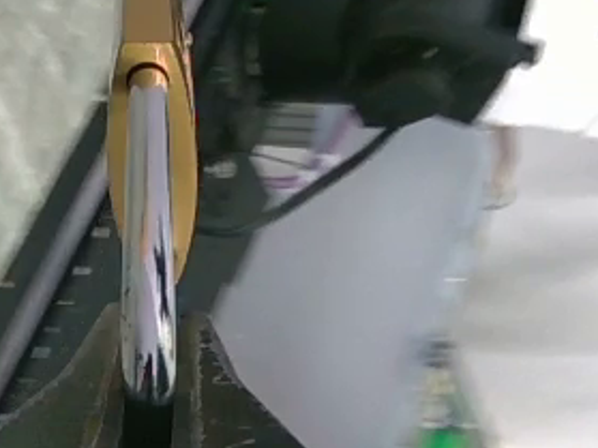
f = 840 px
(1) How far does the camera sit from the point at (281,228)? Use centimetres.
Solution: Approximately 54.0 centimetres
(2) Who's farther from the camera here, the point at (378,427) or the point at (271,211)?
Solution: The point at (378,427)
(3) Along the viewing direction, how far away is the point at (50,37)? Use centimetres.
Solution: Approximately 34.2 centimetres
(4) Is the point at (299,269) farther from the camera than the point at (502,260)? Answer yes or no.
Solution: No
(5) What depth would a depth sensor at the camera report for the point at (391,393)? Use centimetres.
Solution: Approximately 77.3 centimetres
(6) Length of the straight line joining the point at (281,228) and the point at (391,393)? Use centimetres.
Solution: Approximately 29.3 centimetres
